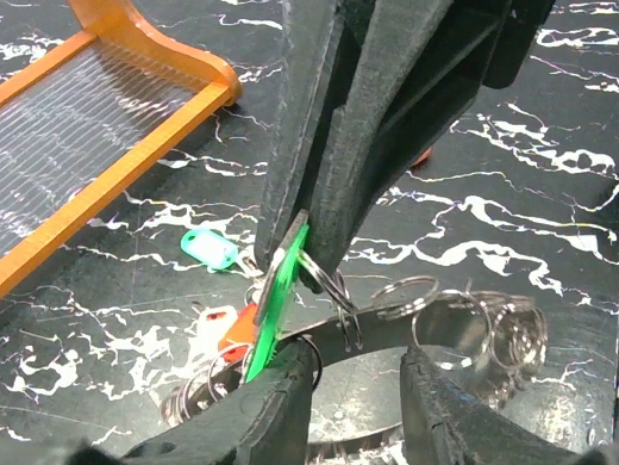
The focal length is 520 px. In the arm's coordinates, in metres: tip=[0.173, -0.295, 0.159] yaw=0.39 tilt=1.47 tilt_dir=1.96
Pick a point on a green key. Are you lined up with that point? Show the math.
Green key: at (279, 299)
Spot straight below the gripper: (353, 352)
Gap right in the picture ≈ -0.012 m
Gap up in the picture ≈ -0.010 m (measured parallel to the ground, though from here the point appears above the landing spot)
Picture right, in the arm's axes = (cos(yaw), sin(yaw)) = (cos(0.39), sin(0.39)) = (0.925, 0.380)
Picture up, in the arm's axes = (-sin(yaw), cos(yaw)) = (-0.380, 0.925)
Move = gap right × picture right + gap up × picture up = -0.012 × (0.925, 0.380) + (-0.010) × (-0.380, 0.925) = (-0.007, -0.014) m
Target = tip + move = (0.173, -0.295) + (-0.007, -0.014) = (0.166, -0.309) m
Length of the move = √((-0.007)² + (-0.014)²) = 0.016 m
Lined up (within 0.02 m)? 0.016 < 0.02, so yes
